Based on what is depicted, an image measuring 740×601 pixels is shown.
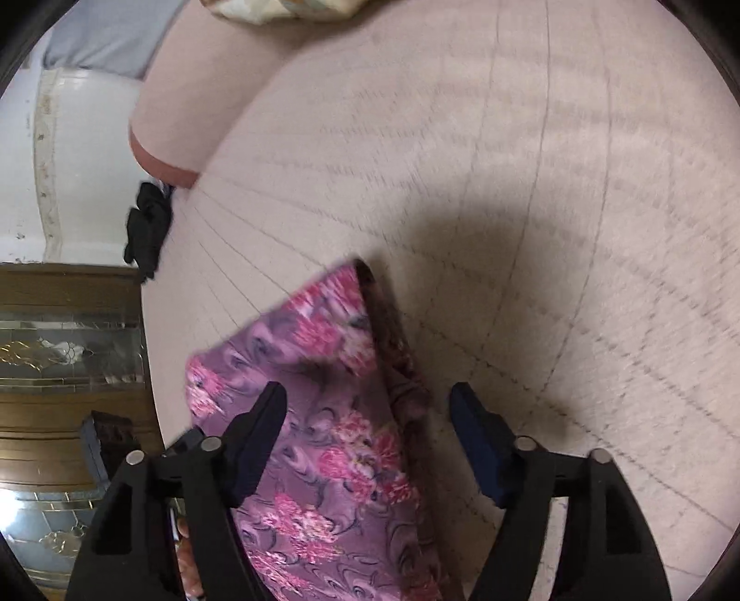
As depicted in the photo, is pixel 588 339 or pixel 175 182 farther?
pixel 175 182

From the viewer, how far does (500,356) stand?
12.1cm

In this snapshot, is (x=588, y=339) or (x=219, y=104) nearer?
(x=588, y=339)

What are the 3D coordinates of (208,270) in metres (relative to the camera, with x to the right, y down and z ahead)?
(-0.215, -0.056, 0.343)

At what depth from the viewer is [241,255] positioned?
0.28 m

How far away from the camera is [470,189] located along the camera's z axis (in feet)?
0.43

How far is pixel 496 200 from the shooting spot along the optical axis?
122mm

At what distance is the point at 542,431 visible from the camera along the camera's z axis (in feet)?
0.34

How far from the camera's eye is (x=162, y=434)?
64.6 centimetres

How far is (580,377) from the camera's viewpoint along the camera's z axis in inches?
3.79

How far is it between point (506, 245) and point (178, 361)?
21.26 inches

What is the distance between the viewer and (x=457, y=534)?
0.12 meters

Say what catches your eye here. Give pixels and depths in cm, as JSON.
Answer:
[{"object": "black garment", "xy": [148, 227], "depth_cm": 49.3}]

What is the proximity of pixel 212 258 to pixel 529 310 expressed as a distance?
0.37 m

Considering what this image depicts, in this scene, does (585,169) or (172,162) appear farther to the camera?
(172,162)

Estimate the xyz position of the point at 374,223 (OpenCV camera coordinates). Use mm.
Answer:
(4, -54, 170)

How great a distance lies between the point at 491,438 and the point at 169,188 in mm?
770

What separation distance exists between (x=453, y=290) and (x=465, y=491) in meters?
0.11
